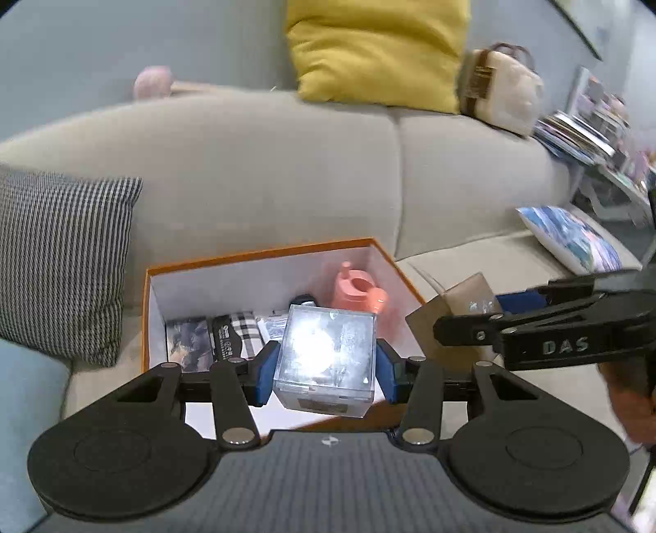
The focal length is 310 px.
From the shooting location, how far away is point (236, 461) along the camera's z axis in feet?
0.177

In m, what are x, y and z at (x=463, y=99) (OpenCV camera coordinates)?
(0.368, -0.483, 0.689)

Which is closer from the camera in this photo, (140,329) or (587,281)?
(587,281)

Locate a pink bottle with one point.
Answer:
[359, 293]

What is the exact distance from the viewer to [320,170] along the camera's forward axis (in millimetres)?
480

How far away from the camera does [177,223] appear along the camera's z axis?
40.1 centimetres

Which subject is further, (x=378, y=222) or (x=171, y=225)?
(x=378, y=222)

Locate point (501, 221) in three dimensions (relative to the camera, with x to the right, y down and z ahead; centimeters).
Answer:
(46.9, -14.8, 73.7)

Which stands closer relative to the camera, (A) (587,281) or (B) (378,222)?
(A) (587,281)

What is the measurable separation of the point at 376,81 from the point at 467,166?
0.293 m

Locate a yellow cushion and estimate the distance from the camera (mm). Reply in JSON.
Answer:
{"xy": [377, 53], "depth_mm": 447}

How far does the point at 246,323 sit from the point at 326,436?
13.29 inches

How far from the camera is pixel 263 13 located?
413 mm

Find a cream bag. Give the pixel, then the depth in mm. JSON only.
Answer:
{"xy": [500, 90], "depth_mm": 613}

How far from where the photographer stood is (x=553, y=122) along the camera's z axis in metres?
0.869

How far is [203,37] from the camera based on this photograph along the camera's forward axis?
15.81 inches

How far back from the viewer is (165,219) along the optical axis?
39.1 centimetres

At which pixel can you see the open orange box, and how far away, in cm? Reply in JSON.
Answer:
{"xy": [263, 254], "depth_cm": 35.3}

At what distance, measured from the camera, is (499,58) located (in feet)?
1.852

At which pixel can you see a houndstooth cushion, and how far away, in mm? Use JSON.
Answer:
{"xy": [62, 263], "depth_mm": 259}

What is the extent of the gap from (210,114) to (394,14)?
38.2cm

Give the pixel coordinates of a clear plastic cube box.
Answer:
[326, 361]

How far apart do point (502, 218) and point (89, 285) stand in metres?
0.893
